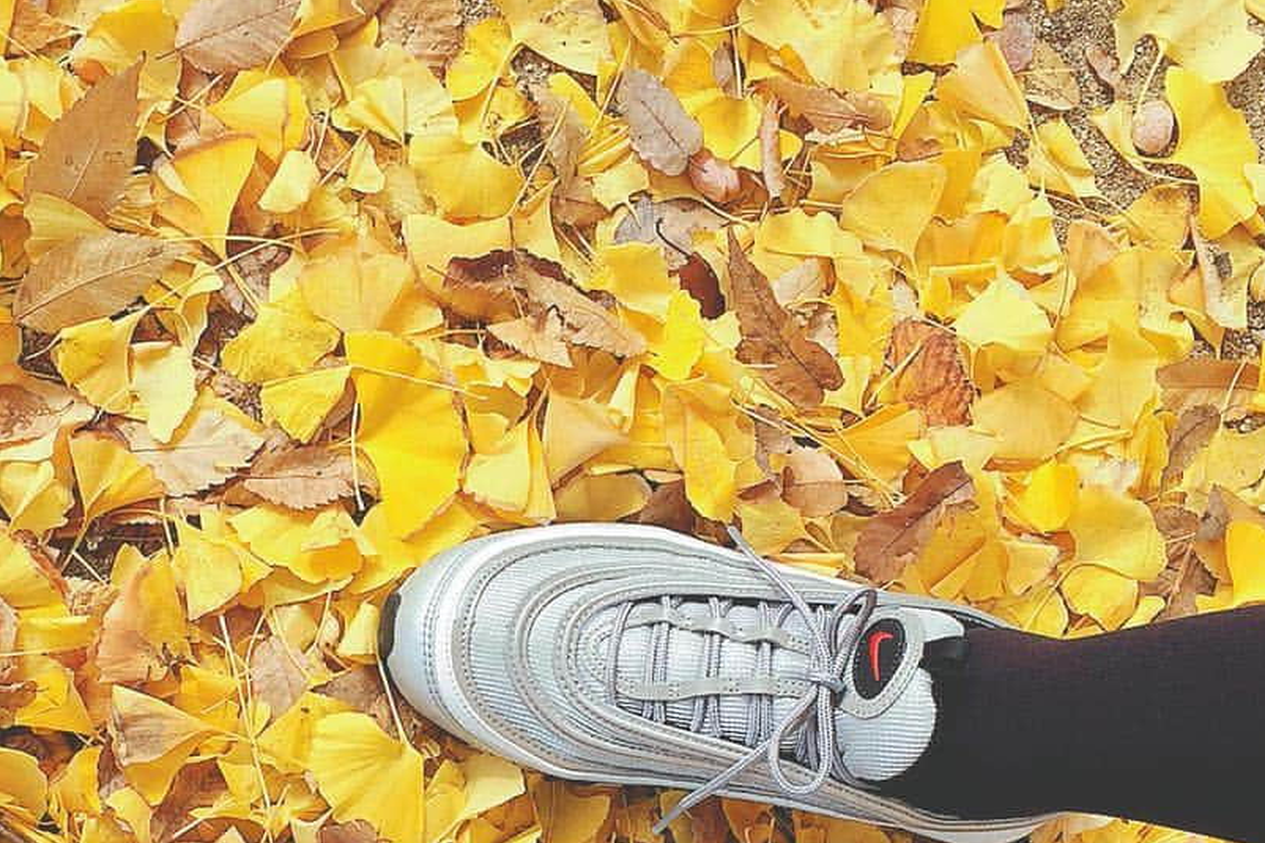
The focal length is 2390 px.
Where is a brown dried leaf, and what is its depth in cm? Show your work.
Position in the image: (534, 306)
Endpoints: (446, 268), (641, 350)
Span in the image = √((641 - 446)² + (350 - 268)²) = 212 px
Real span ≈ 8.3 cm
Depth = focal length · real span / span in the image = 2390 · 8.3 / 212 = 93.6 cm
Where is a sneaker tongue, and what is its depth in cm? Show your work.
Position in the image: (862, 709)
Endpoints: (619, 661), (933, 698)
Span in the image = √((933 - 619)² + (698 - 661)²) = 316 px
Real span ≈ 11.6 cm
Depth = focal length · real span / span in the image = 2390 · 11.6 / 316 = 87.7 cm
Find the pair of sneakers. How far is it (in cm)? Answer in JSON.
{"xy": [695, 731], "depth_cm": 90.4}
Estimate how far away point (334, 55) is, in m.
0.942
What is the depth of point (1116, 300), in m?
0.977
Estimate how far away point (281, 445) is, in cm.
92.7
